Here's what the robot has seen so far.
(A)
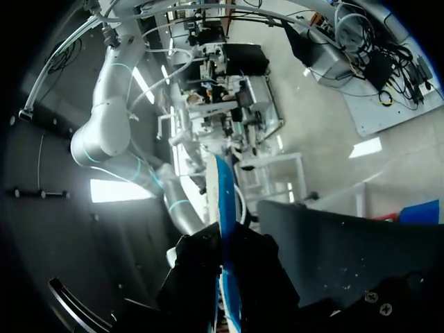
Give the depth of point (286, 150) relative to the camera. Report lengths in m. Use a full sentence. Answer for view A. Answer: The distance from the camera to point (286, 150) is 1.64 meters.
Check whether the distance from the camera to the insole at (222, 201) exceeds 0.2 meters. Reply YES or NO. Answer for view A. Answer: NO
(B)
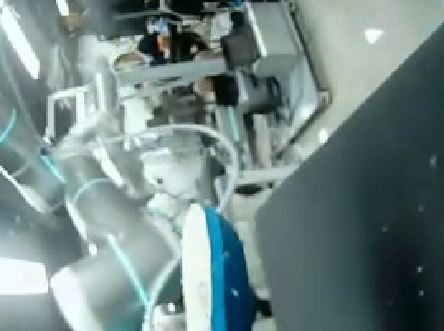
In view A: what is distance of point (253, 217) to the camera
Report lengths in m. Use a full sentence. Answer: The range from the camera to point (253, 217) is 1.26 meters.
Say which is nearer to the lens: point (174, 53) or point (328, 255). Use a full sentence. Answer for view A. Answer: Between point (174, 53) and point (328, 255), the lens is nearest to point (328, 255).
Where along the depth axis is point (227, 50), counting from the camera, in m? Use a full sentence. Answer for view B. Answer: The range from the camera to point (227, 50) is 1.94 meters.
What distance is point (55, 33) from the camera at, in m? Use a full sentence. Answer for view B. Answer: Measured from the camera, point (55, 33) is 5.27 meters away.
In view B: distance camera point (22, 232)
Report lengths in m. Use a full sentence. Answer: The camera is separated from point (22, 232) by 3.67 meters.
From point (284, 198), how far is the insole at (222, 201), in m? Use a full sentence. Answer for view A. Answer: Between point (284, 198) and the insole at (222, 201), the distance is 1.83 meters.
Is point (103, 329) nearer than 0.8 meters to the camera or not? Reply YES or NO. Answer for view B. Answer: YES
